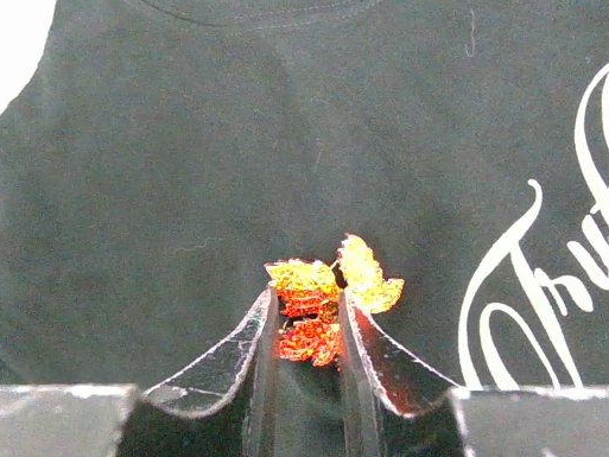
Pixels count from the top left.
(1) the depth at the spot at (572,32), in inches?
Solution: 5.9
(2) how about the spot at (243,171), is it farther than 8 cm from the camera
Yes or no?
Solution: Yes
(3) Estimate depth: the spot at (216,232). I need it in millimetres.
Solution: 172
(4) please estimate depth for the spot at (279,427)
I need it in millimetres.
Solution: 93
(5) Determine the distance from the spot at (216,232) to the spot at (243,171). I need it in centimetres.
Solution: 2.4
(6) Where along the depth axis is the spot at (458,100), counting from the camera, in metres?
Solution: 0.157
